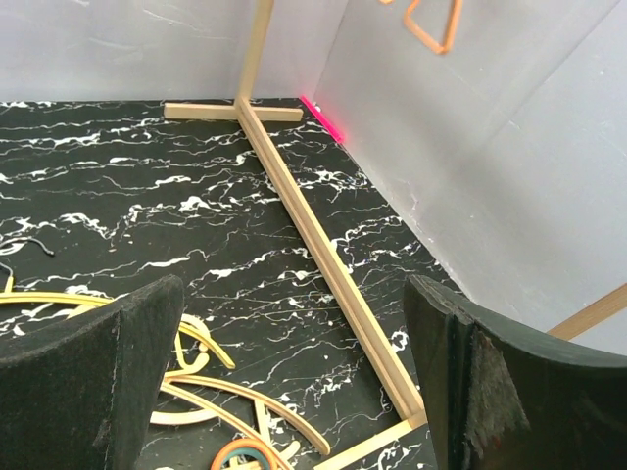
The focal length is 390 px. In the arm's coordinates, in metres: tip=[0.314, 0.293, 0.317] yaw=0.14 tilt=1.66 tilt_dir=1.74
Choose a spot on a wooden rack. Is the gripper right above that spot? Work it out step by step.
Wooden rack: pixel (402, 391)
Going straight down, the gripper lands: below the picture
Offset right in the picture ≈ 0.212 m
Offset up in the picture ≈ 0.092 m
Picture right, in the arm's axes = (cos(yaw), sin(yaw)) = (cos(0.14), sin(0.14)) = (0.990, 0.140)
Picture up, in the arm's axes = (-sin(yaw), cos(yaw)) = (-0.140, 0.990)
Move = offset right × picture right + offset up × picture up = 0.212 × (0.990, 0.140) + 0.092 × (-0.140, 0.990) = (0.197, 0.121) m
Goal = tip + move = (0.314, 0.293) + (0.197, 0.121) = (0.511, 0.414) m
Distance to move = √(0.197² + 0.121²) = 0.231 m
Lined up (within 0.02 m)? 0.231 ≥ 0.02, so no
